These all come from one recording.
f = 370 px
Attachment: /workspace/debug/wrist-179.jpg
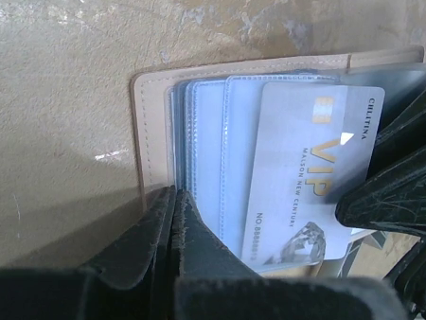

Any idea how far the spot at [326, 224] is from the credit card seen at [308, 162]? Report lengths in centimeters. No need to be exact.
3

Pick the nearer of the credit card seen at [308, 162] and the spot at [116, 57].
spot at [116, 57]

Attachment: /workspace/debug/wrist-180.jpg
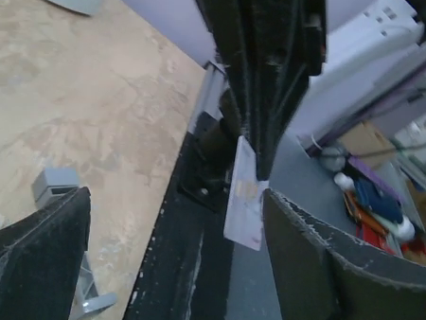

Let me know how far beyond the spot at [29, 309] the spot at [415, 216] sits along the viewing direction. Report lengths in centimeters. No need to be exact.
99

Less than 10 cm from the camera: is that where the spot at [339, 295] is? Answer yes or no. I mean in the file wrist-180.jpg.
Yes.

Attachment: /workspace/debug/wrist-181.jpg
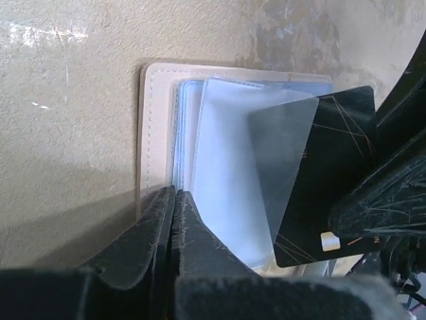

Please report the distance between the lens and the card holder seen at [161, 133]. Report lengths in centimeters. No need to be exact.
14

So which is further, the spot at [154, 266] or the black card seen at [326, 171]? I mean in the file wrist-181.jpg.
black card seen at [326, 171]

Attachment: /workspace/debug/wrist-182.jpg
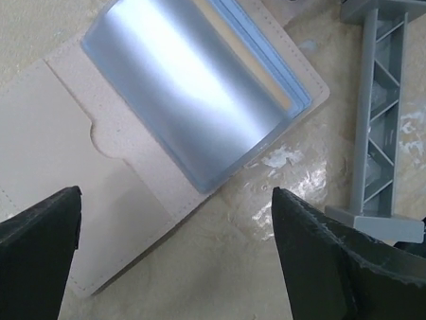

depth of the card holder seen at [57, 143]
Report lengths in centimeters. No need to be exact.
18

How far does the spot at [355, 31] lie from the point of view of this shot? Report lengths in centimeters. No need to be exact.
19

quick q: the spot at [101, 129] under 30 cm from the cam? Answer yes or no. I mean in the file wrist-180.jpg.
No.

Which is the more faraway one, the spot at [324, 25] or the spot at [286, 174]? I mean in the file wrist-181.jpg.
spot at [324, 25]

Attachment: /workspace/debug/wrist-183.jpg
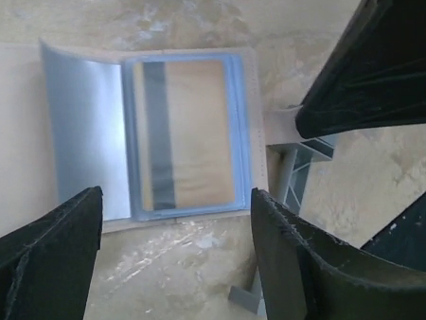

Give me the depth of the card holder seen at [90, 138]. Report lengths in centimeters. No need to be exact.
20

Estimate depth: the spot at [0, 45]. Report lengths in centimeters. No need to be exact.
18

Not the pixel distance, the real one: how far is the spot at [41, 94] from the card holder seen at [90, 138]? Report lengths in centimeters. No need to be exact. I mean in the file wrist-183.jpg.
4

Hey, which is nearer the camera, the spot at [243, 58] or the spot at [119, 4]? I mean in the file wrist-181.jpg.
spot at [119, 4]

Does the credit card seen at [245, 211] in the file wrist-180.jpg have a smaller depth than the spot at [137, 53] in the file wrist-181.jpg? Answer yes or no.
No.

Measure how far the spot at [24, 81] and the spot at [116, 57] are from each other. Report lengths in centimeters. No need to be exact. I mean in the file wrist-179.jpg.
3

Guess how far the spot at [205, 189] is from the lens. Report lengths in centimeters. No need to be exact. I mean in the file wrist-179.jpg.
15

